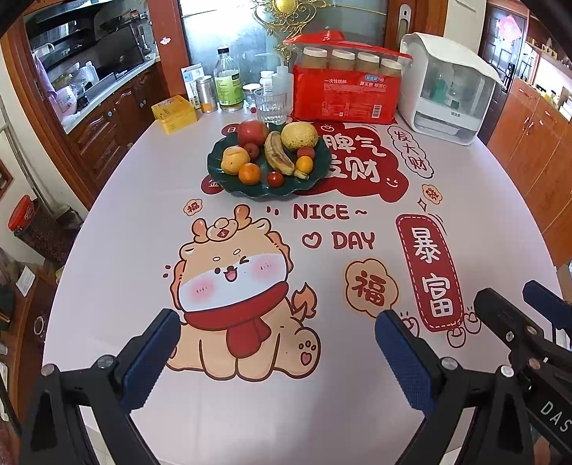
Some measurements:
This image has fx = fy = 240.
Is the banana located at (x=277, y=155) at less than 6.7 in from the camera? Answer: no
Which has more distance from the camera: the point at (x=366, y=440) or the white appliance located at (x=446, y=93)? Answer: I'd go with the white appliance located at (x=446, y=93).
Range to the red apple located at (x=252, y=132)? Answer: Somewhere near 17.6 in.
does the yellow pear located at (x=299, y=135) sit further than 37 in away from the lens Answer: no
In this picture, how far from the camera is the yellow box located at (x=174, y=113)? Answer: I'd say 21.6 in.
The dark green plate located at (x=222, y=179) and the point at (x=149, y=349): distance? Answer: Approximately 14.6 in.
